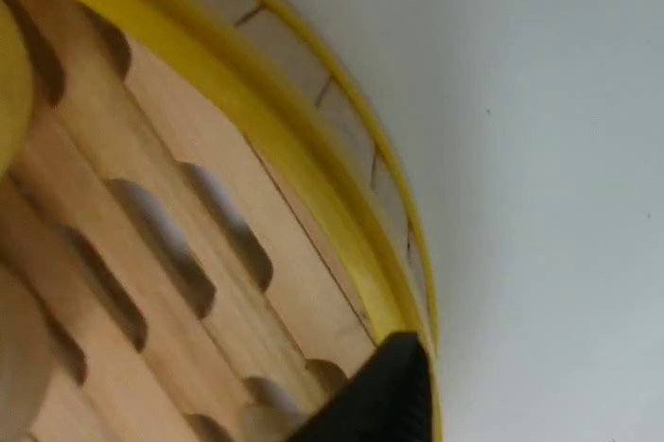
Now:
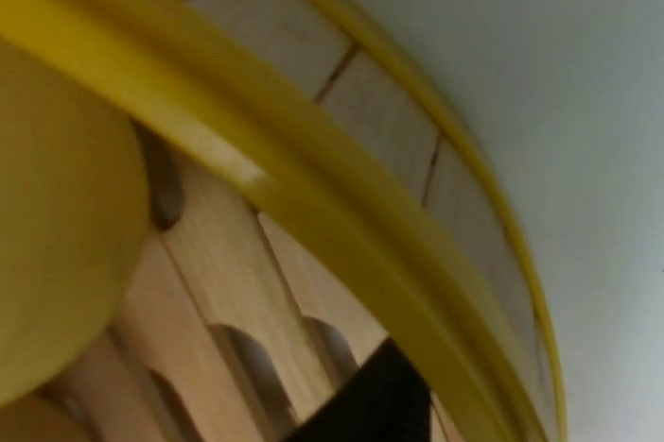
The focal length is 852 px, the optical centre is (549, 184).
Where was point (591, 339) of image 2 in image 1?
[434, 200]
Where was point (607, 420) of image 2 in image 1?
[464, 267]
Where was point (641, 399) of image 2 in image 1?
[488, 245]
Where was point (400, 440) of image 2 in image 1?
on the gripper
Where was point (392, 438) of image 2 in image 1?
on the gripper
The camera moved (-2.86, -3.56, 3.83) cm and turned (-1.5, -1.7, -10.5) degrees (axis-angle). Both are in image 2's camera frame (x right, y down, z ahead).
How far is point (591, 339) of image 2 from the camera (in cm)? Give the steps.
Match in image 1: (434, 200)
Lens distortion: small
With the camera's turn undone = (434, 200) rotated by (1.5, 1.7, 10.5) degrees = (461, 159)
Parallax in y = 159 - 339 = -180 px
Pixels from centre = 159 - 184 = -25 px
Depth = (focal length * move down - pixels from centre * move ahead) / parallax = (852 * (-3.56) - (-25) * 3.83) / (-180) = (-3033.12 - (-95.75)) / (-180) = -2937.37 / (-180) = 16.3 cm
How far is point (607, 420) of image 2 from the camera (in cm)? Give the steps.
Match in image 1: (464, 267)
Lens distortion: small
With the camera's turn undone = (464, 267) rotated by (1.5, 1.7, 10.5) degrees = (478, 230)
Parallax in y = 230 - 420 = -190 px
Pixels from centre = 230 - 184 = 46 px
Depth = (focal length * move down - pixels from centre * move ahead) / parallax = (852 * (-3.56) - 46 * 3.83) / (-190) = (-3033.12 - 176.18) / (-190) = -3209.3 / (-190) = 16.9 cm
